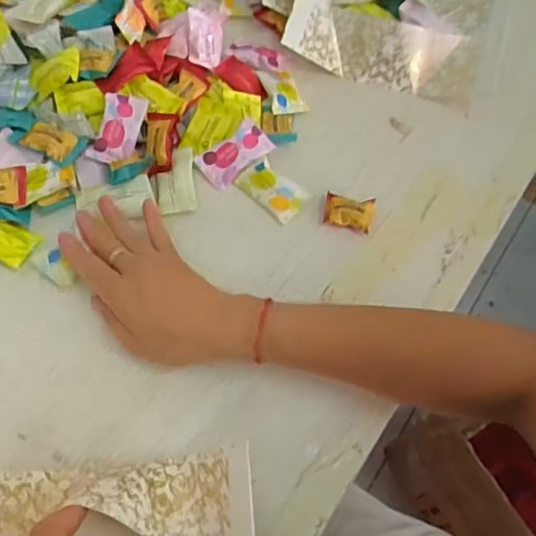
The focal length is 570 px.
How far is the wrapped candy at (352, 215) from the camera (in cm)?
49.1
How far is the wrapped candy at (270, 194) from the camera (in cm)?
49.8
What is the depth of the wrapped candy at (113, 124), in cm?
50.2
